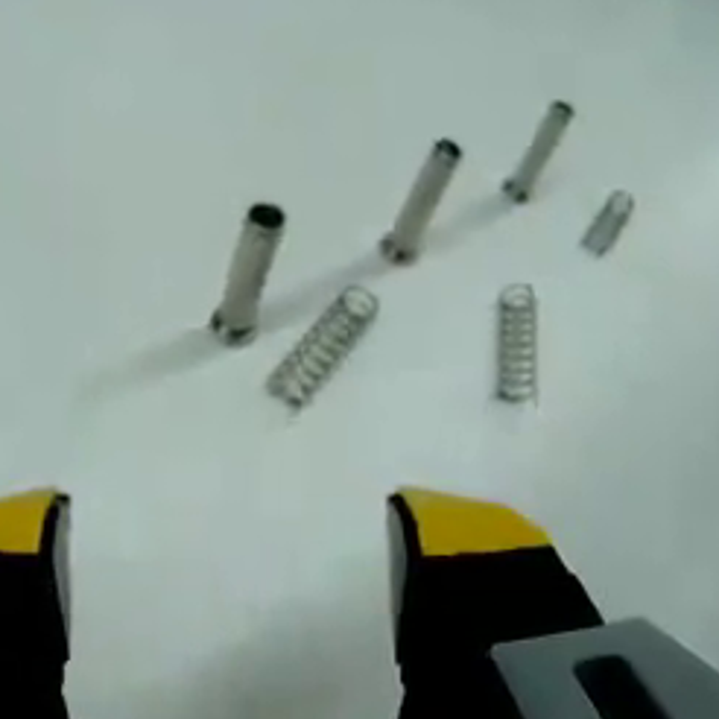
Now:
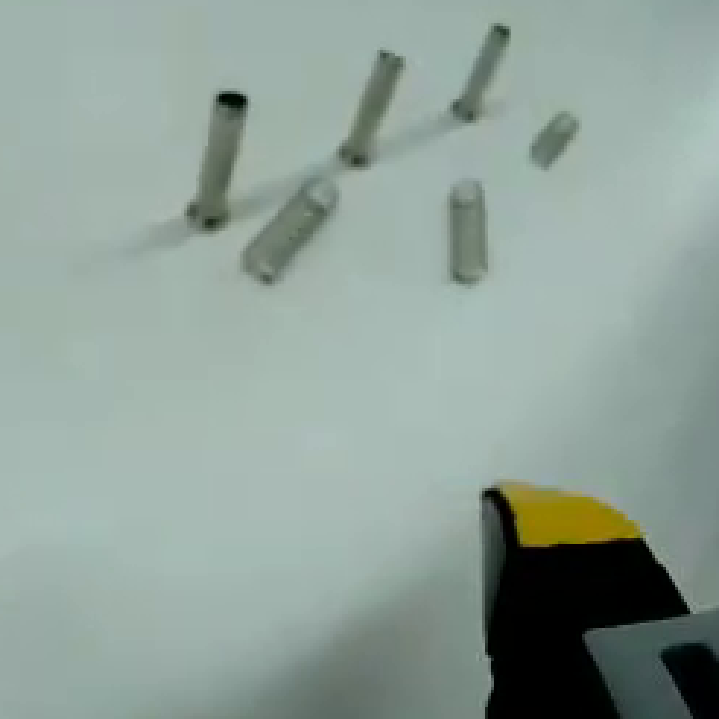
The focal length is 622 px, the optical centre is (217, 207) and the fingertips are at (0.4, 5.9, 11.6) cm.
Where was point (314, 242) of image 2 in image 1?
[350, 356]
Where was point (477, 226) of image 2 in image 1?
[527, 336]
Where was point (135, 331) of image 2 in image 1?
[149, 465]
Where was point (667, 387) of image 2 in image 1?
[713, 505]
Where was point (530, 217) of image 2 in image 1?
[582, 317]
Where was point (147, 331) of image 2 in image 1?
[162, 465]
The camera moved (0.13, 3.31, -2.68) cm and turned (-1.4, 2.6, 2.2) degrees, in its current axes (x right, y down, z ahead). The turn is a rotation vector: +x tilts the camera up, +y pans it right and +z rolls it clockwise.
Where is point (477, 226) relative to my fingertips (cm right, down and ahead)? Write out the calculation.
Match in image 1: (527, 336)
Lens distortion: too large to triangulate
Depth ≈ 25.8 cm
Right of the camera ≈ 11.5 cm
Down from the camera ≈ 0.8 cm
Offset = (right, down, depth) - fingertips = (11.5, 0.8, 25.8) - (0.4, 5.9, 11.6) = (11.1, -5.1, 14.2) cm
Between the fingers? no
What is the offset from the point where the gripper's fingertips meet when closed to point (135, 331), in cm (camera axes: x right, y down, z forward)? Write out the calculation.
Match in image 1: (149, 465)
Lens distortion: too large to triangulate
Depth ≈ 20.4 cm
Right of the camera = (x - centre x) × depth / focal length = (135 - 217) × 20.4 / 622 = -2.7 cm
Down from the camera = (y - centre y) × depth / focal length = (331 - 207) × 20.4 / 622 = 4.1 cm
Offset = (right, down, depth) - fingertips = (-2.7, 4.1, 20.4) - (0.4, 5.9, 11.6) = (-3.1, -1.8, 8.8) cm
Between the fingers? no
